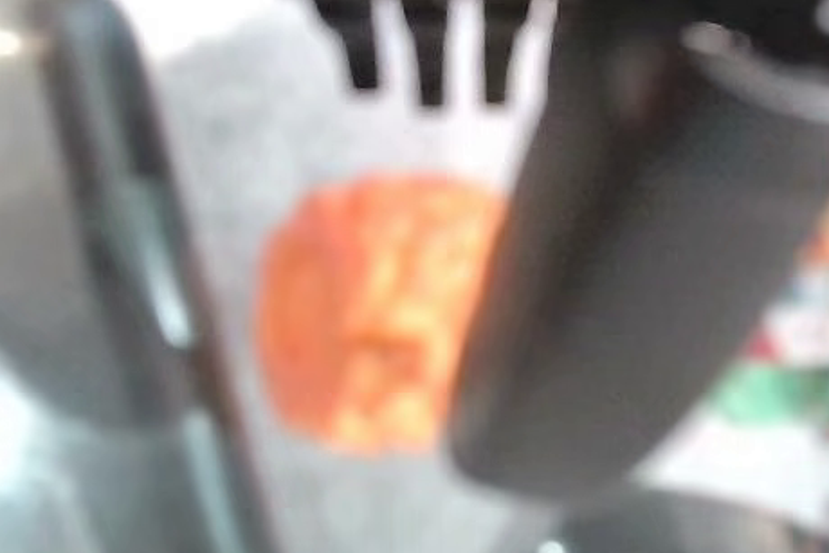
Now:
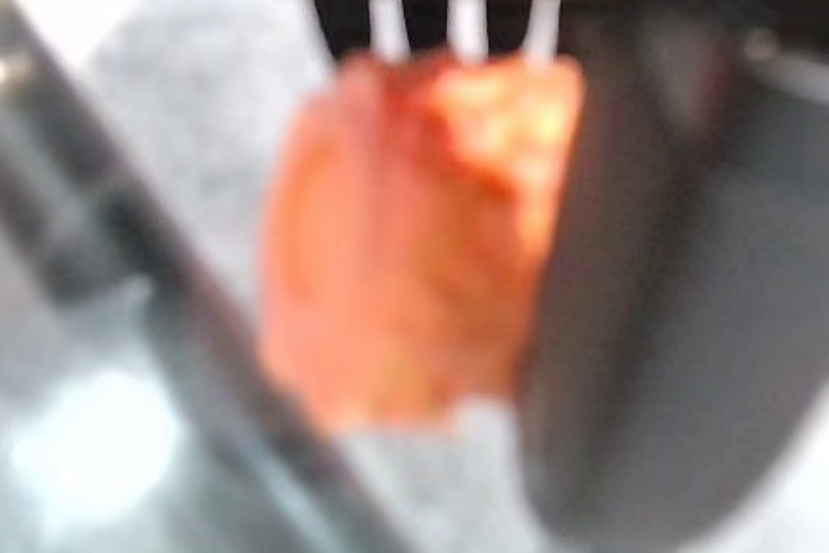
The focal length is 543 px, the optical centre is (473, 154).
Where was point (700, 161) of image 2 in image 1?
on the gripper
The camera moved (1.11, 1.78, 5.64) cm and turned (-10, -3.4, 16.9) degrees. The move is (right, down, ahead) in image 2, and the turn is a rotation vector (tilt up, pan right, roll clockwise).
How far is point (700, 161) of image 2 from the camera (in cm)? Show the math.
Same point in image 1: it moves with the camera, so can't triangulate
Depth by eye ≈ 4.2 cm
